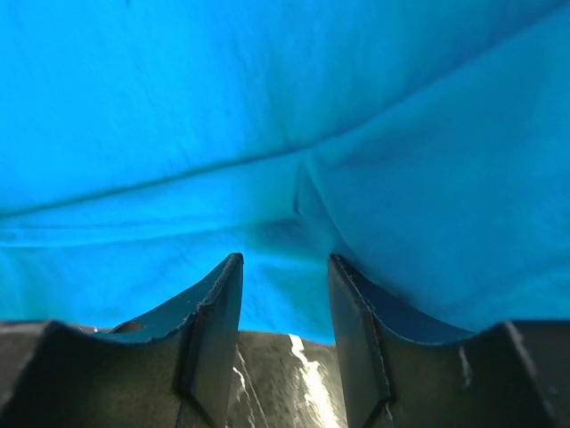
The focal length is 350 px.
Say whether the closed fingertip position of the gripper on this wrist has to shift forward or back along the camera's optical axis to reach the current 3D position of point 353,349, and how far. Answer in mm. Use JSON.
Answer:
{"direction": "back", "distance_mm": 53}

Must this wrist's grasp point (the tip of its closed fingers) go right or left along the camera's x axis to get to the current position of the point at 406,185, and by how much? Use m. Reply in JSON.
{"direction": "right", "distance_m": 0.042}

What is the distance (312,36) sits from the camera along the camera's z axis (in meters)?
0.12

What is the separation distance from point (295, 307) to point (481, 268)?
8.0 centimetres

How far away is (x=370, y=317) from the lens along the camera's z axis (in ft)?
0.27

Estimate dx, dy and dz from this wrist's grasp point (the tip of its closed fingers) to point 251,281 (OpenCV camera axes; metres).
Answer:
(-0.016, 0.011, 0.020)

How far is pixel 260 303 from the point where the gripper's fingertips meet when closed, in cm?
3.4

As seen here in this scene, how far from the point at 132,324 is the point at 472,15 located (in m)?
0.12

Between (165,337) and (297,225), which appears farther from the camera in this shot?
(297,225)

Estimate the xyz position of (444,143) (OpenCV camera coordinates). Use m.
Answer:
(0.049, -0.024, 0.110)

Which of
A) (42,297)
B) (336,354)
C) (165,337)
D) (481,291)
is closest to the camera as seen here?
(165,337)

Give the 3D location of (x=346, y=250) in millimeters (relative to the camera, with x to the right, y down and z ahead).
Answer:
(23, 13, 140)

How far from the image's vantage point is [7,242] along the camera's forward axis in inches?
10.48

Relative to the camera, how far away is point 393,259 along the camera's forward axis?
131 mm

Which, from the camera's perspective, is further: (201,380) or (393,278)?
(393,278)

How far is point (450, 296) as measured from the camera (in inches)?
4.89

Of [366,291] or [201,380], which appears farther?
[366,291]

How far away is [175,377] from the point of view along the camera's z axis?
0.06 metres

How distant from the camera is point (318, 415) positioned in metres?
0.19

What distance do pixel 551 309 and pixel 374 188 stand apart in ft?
0.22

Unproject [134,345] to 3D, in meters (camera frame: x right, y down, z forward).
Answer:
(-0.021, 0.017, 0.047)

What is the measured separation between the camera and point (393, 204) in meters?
0.12

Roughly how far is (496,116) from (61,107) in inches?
8.36

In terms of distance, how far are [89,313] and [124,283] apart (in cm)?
6.1

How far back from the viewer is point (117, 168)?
0.619ft

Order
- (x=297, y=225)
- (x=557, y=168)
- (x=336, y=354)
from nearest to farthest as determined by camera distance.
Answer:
(x=557, y=168)
(x=297, y=225)
(x=336, y=354)

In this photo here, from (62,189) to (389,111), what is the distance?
0.20m
